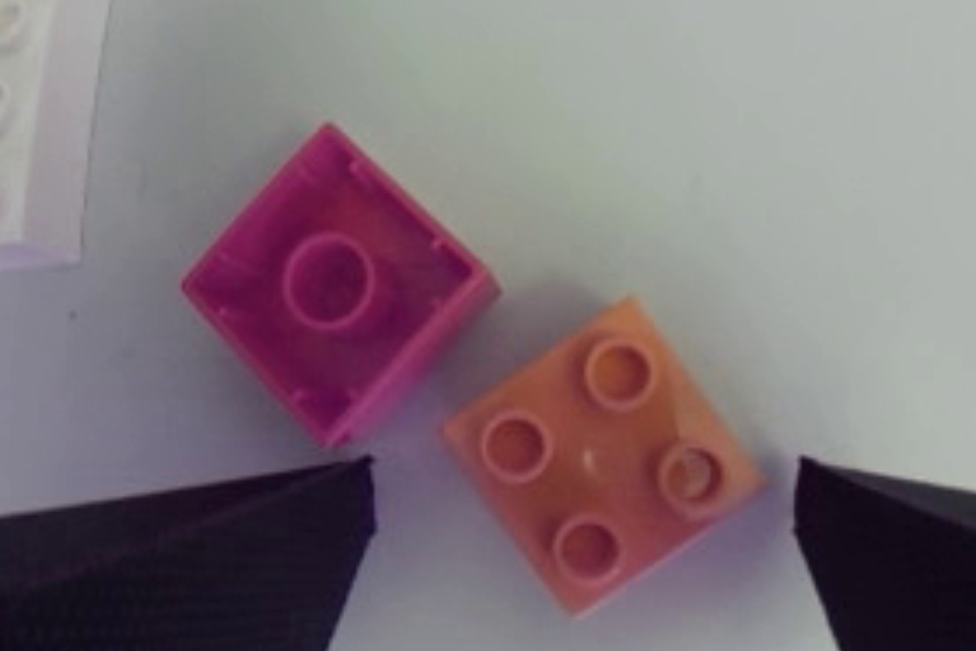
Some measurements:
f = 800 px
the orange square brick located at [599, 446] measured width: 3.0 cm
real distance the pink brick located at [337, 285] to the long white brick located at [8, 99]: 7.0 cm
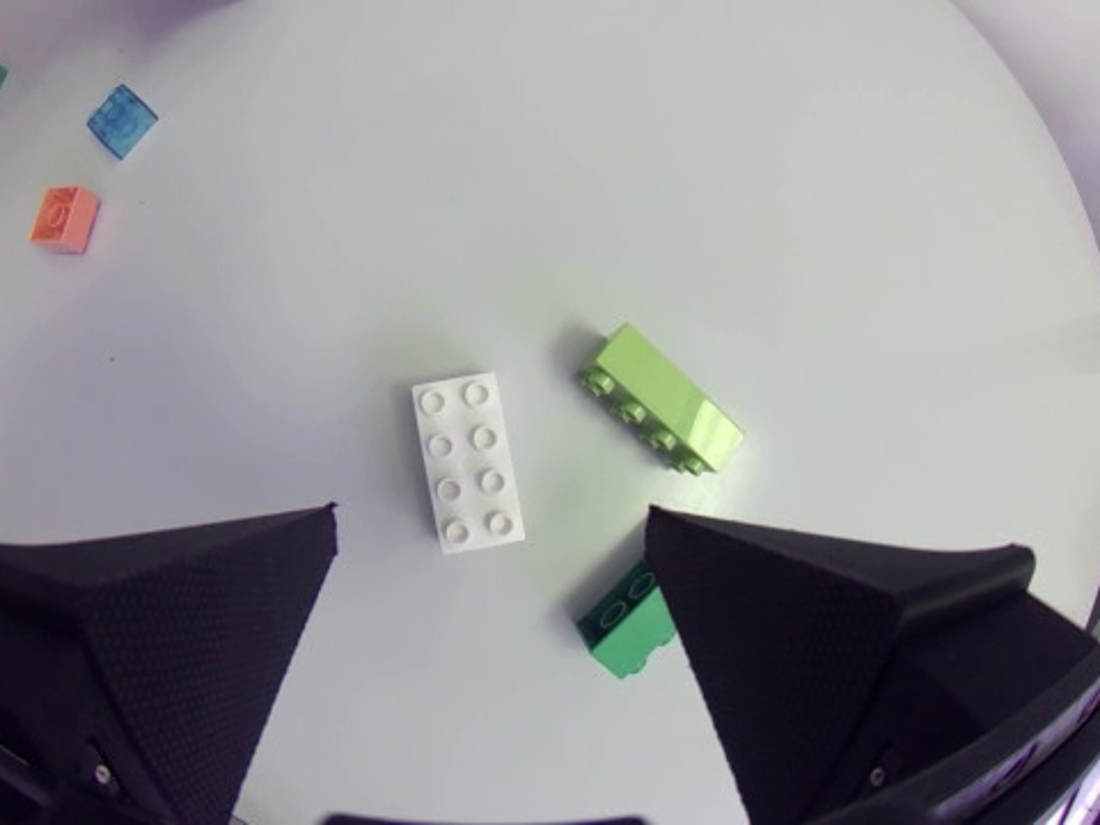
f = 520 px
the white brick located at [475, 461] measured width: 3.1 cm
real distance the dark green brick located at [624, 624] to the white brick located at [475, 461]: 8.1 cm
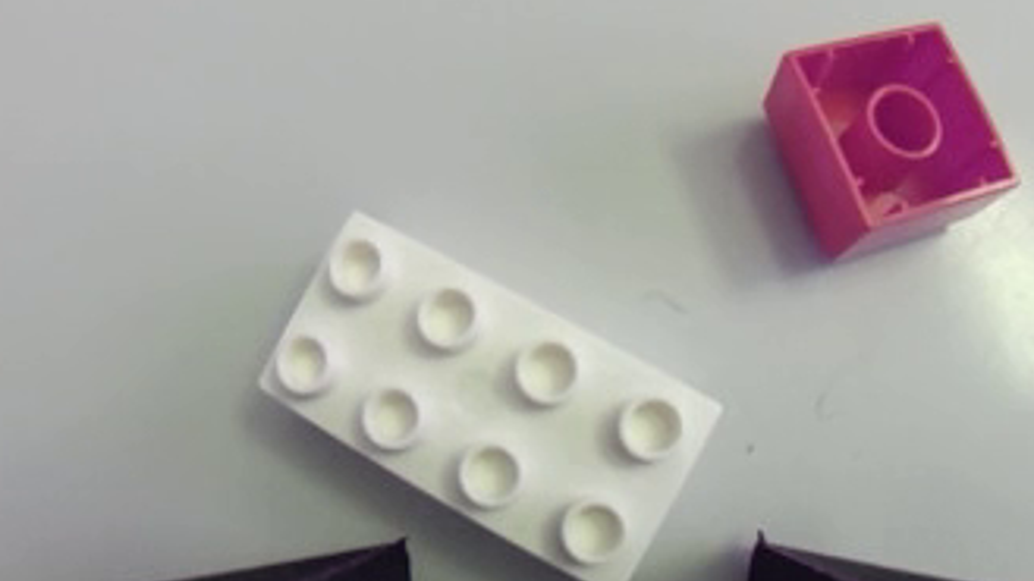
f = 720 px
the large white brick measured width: 3.1 cm
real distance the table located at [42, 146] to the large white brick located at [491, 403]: 13.4 cm
